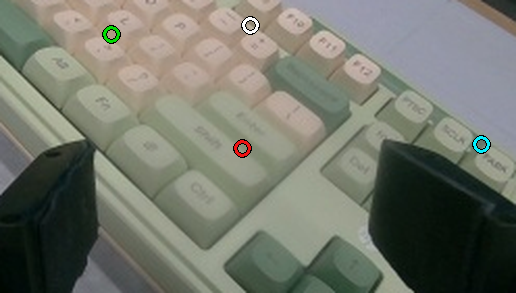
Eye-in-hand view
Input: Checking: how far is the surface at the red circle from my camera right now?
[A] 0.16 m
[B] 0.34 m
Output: A
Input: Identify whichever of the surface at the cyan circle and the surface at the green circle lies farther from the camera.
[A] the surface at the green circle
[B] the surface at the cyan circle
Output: B
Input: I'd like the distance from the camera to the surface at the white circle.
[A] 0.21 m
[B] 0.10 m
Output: A
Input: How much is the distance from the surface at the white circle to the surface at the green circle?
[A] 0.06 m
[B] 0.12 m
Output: A
